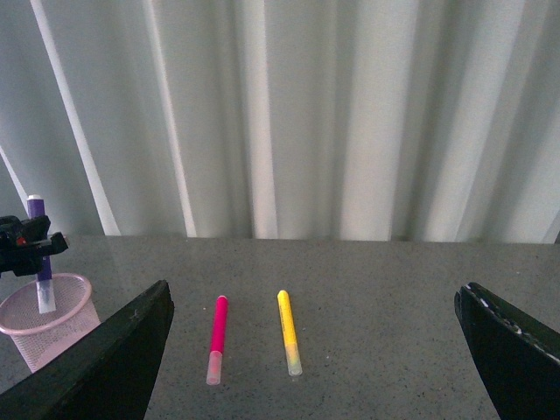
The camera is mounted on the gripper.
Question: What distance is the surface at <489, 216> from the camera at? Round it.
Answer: I'd estimate 66 cm.

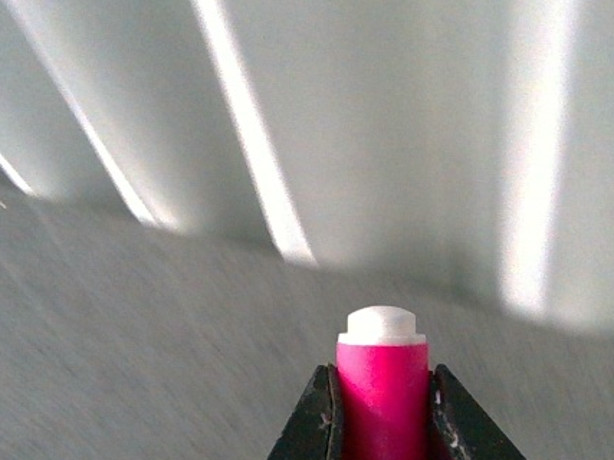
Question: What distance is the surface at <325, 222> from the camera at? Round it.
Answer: I'd estimate 41 cm.

